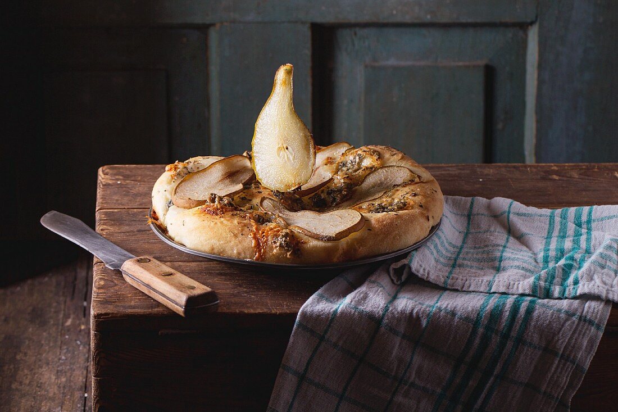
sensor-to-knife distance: 87 cm
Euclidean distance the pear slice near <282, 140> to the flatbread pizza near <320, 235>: 13 cm
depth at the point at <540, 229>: 101 cm
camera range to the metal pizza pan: 86 cm
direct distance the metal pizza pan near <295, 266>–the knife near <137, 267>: 14 cm
